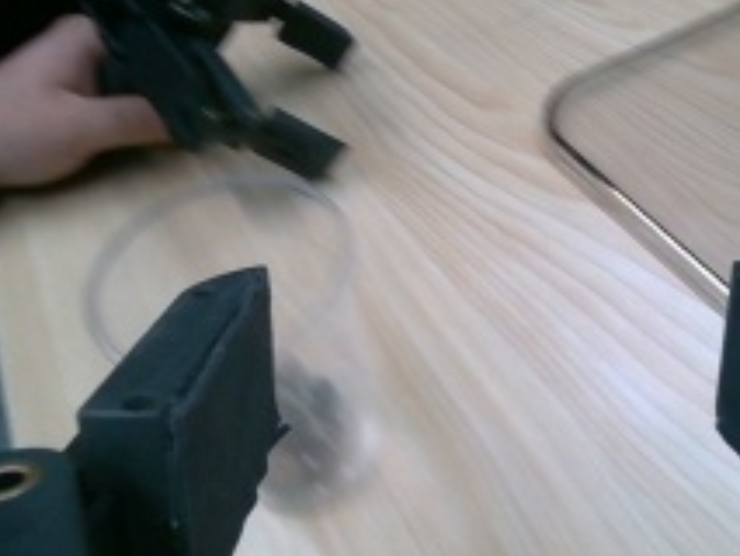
How far does the camera sit from the cup seen at (314, 411)? Tell me briefly. -> The depth at the cup seen at (314, 411) is 22.7 centimeters.
Depth to pixel (147, 509), please. Tell me briefly. -> In camera coordinates, pixel (147, 509) has a depth of 6.9 centimeters.
Pixel (78, 377) is how far from the camera? Answer in a sentence. -> Relative to the camera, pixel (78, 377) sits at a depth of 30.9 centimeters.
How far is pixel (78, 377) from the cup seen at (314, 411)? Answer in a sentence. -> The Euclidean distance from pixel (78, 377) to the cup seen at (314, 411) measures 12.8 centimeters.
Pixel (522, 5) — depth? Answer in a sentence. -> From the viewpoint of this photo, pixel (522, 5) is 43.5 centimeters away.
From pixel (564, 130), how far is pixel (522, 5)? Tell me briefly. -> Going straight from pixel (564, 130) to pixel (522, 5) covers 12.4 centimeters.
Which one is closer up, pixel (345, 408) or pixel (564, 130)? Answer in a sentence. -> Between pixel (345, 408) and pixel (564, 130), the one more in the foreground is pixel (345, 408).
